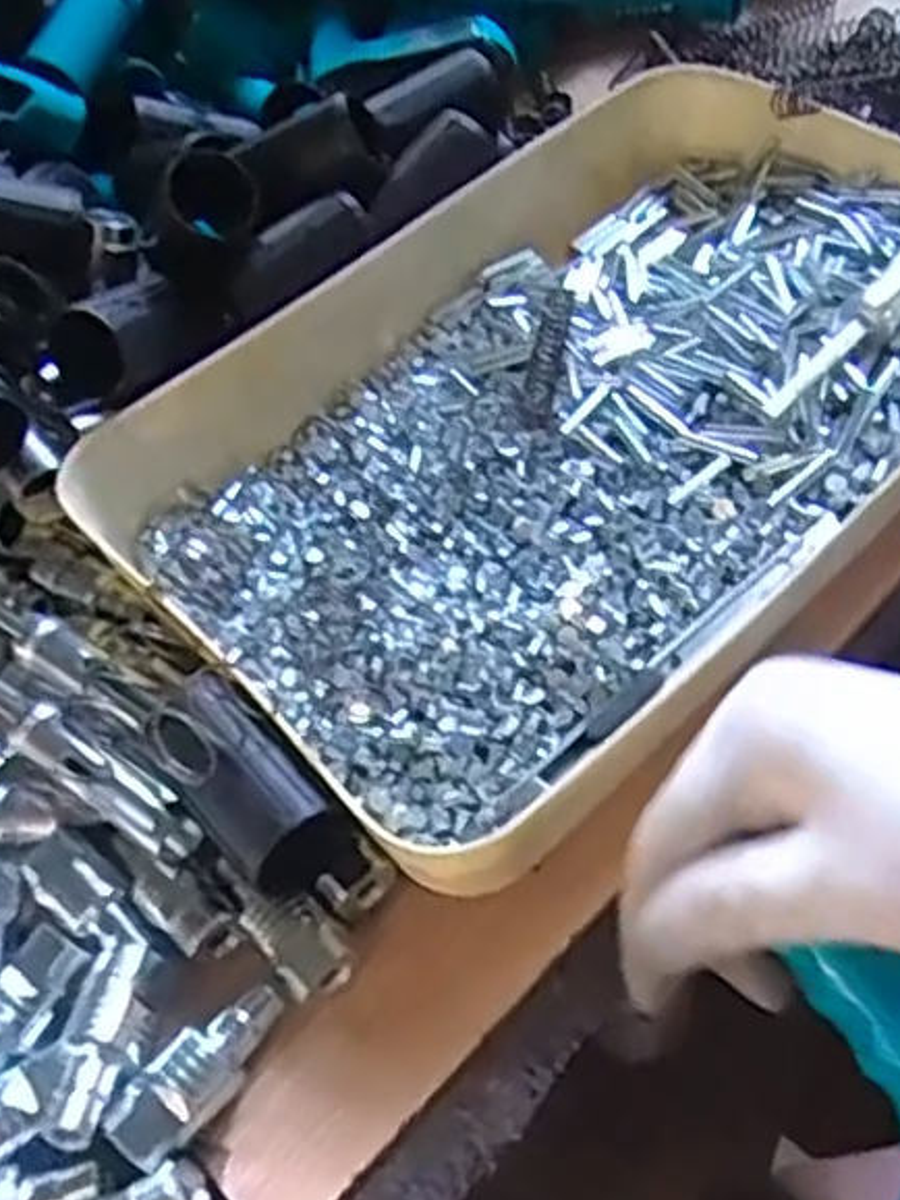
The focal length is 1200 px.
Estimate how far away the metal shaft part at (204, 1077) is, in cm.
32.4
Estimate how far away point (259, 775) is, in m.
0.33
